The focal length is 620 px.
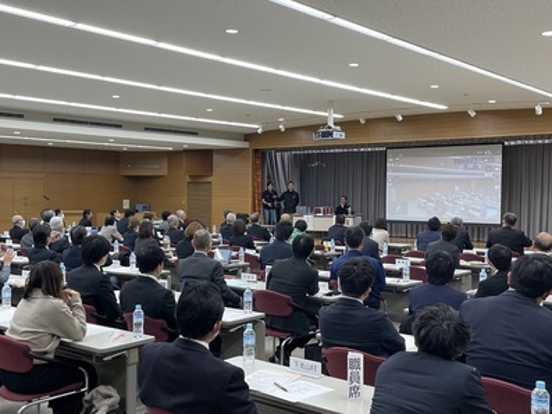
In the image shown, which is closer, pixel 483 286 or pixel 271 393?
pixel 271 393

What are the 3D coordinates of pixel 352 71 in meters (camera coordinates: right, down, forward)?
(1.17, -2.08, 9.71)

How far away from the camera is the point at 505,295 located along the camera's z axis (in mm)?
3358

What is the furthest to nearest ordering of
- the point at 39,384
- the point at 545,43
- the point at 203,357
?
1. the point at 545,43
2. the point at 39,384
3. the point at 203,357

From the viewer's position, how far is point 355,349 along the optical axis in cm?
383

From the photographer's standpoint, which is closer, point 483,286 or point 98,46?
point 483,286

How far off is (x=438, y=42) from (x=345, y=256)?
2.50m

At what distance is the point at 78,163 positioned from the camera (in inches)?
869

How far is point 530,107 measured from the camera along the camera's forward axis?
14.2m

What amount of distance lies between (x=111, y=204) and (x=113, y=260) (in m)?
13.6

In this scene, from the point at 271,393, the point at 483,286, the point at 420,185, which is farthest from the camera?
the point at 420,185

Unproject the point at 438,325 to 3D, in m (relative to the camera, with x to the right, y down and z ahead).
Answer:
(0.61, 0.45, 2.37)

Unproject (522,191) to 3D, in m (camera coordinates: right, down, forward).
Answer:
(6.49, -0.41, 16.94)

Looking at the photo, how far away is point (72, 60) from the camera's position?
870 cm

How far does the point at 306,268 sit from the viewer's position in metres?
5.96

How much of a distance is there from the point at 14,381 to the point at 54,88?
8.18 meters

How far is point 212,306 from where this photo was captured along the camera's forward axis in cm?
273

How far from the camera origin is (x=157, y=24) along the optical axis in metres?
6.82

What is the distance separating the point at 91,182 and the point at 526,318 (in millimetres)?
20950

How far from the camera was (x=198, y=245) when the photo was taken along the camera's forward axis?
6231 mm

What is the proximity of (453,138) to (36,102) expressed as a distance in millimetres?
9648

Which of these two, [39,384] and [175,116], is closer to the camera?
[39,384]

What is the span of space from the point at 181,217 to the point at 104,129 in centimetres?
374
